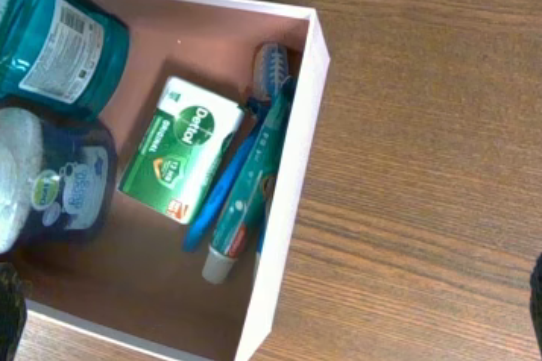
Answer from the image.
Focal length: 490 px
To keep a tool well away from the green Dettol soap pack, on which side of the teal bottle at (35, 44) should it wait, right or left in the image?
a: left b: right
a
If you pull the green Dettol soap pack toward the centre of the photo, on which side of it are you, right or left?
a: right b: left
a
